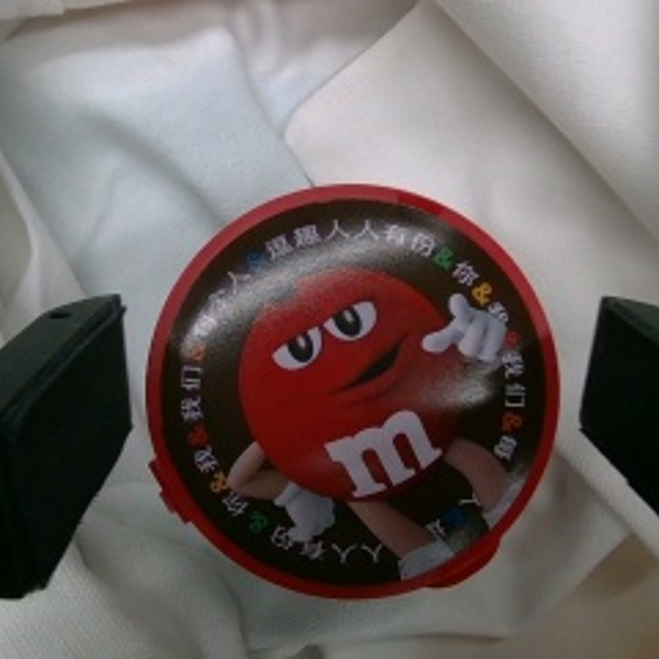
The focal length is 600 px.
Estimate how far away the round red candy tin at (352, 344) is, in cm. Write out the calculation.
Actual size ≈ 6.3 cm
Edge pixels: (352, 188), (352, 597)
Size in pixels = 597 - 188 = 409 px
Distance from the camera = focal length × actual size / size in pixels = 600 × 6.3 / 409 = 9.2 cm
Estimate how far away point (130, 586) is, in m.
0.12
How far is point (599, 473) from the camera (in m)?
0.14
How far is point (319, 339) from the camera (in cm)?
9.0
